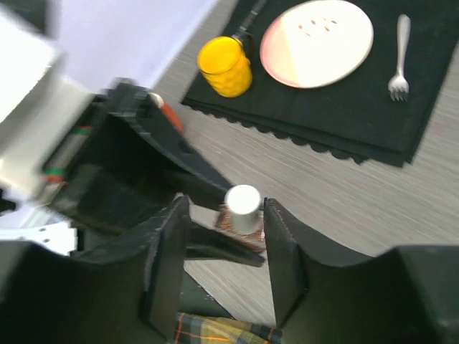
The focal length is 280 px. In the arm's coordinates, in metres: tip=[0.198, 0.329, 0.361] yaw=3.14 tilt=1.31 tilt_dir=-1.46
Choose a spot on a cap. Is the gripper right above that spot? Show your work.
Cap: pixel (242, 201)
Spot straight below the gripper: (233, 211)
Error right in the image ≈ 0.014 m
Error up in the image ≈ -0.002 m
Image right, in the arm's axes = (cos(yaw), sin(yaw)) = (cos(3.14), sin(3.14)) = (-1.000, 0.002)
Image up, in the arm's axes = (-sin(yaw), cos(yaw)) = (-0.002, -1.000)
Move = error right × image right + error up × image up = 0.014 × (-1.000, 0.002) + (-0.002) × (-0.002, -1.000) = (-0.014, 0.002) m
Goal = tip + move = (0.198, 0.329) + (-0.014, 0.002) = (0.184, 0.331) m
Length of the move = √((-0.014)² + 0.002²) = 0.014 m
Lined up (within 0.02 m)? 0.014 < 0.02, so yes
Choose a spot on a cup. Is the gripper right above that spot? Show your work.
Cup: pixel (224, 66)
Spot straight below the gripper: (233, 211)
Error right in the image ≈ -0.105 m
Error up in the image ≈ 0.349 m
Image right, in the arm's axes = (cos(yaw), sin(yaw)) = (cos(3.14), sin(3.14)) = (-1.000, 0.002)
Image up, in the arm's axes = (-sin(yaw), cos(yaw)) = (-0.002, -1.000)
Move = error right × image right + error up × image up = -0.105 × (-1.000, 0.002) + 0.349 × (-0.002, -1.000) = (0.104, -0.349) m
Goal = tip + move = (0.198, 0.329) + (0.104, -0.349) = (0.302, -0.020) m
Length of the move = √(0.104² + (-0.349)²) = 0.364 m
Lined up (within 0.02 m)? 0.364 ≥ 0.02, so no
